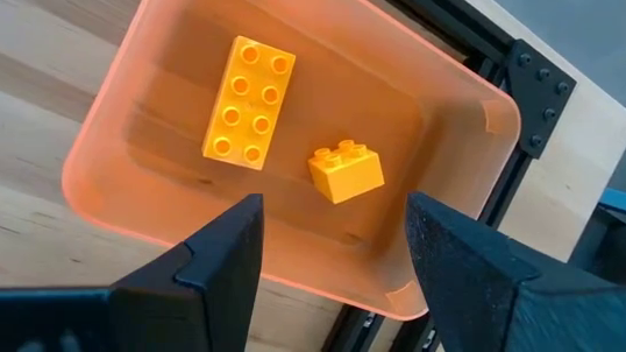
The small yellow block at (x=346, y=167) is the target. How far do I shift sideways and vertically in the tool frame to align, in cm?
Right 1.3 cm, down 2.9 cm.
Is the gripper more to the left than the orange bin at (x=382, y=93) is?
Yes.
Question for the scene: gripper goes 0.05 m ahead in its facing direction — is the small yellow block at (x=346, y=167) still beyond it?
Yes.
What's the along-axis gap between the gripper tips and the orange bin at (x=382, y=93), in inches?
Roughly 5.6 in.
